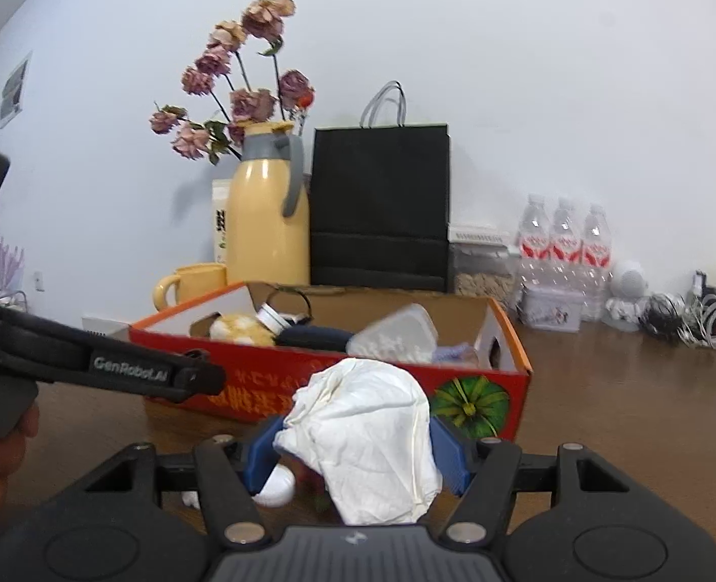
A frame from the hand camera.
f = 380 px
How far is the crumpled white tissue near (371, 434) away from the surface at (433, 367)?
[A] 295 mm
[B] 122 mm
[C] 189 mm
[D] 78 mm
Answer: B
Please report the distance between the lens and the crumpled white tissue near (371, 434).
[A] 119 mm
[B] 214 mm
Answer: A
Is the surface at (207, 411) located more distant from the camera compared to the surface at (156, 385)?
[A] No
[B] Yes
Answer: B
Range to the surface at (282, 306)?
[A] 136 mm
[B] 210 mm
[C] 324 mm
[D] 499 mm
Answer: D
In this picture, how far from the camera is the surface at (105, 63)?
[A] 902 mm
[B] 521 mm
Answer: A
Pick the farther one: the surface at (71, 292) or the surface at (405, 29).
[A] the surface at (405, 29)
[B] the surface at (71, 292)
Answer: B
